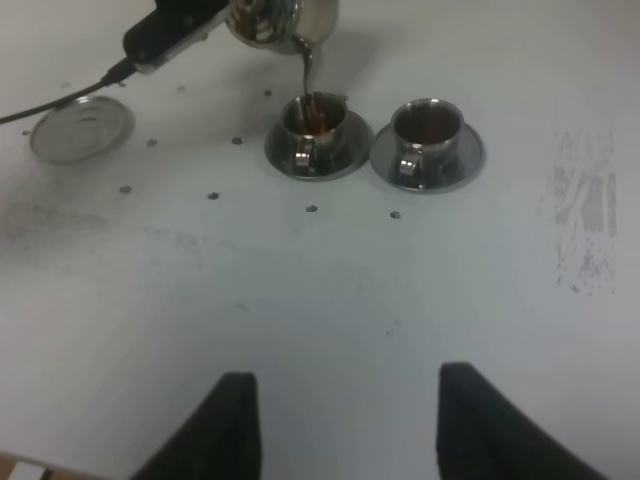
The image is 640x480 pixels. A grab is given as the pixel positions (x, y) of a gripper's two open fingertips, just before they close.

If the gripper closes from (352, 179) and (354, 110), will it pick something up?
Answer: No

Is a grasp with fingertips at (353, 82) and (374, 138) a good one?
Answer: No

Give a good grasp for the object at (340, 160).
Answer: [[265, 150], [363, 135]]

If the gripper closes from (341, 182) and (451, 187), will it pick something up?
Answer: No

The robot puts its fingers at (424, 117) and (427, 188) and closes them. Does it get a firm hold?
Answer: Yes

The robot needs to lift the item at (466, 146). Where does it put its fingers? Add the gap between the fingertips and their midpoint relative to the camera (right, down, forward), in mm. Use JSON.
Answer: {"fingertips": [[369, 152], [476, 152]], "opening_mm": 88, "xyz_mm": [83, -74, 510]}

